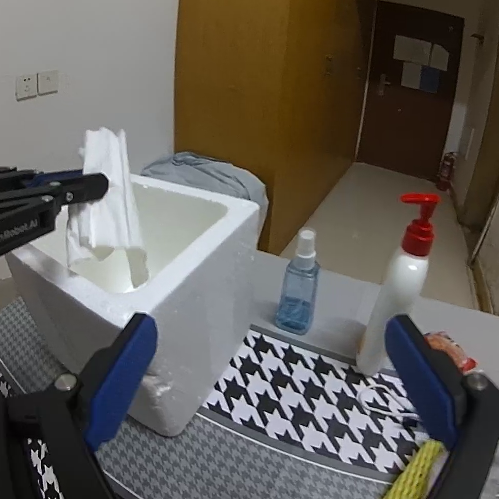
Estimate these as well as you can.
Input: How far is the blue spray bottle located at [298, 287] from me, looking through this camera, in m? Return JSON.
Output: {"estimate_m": 0.330}
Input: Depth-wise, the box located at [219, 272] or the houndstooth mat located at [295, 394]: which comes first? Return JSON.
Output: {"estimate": "box"}
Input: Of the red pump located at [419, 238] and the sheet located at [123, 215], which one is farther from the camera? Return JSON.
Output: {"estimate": "red pump"}
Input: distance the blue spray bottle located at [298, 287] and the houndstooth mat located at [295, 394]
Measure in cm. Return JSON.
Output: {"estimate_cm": 11.4}
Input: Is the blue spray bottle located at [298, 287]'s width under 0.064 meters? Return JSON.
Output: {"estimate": true}
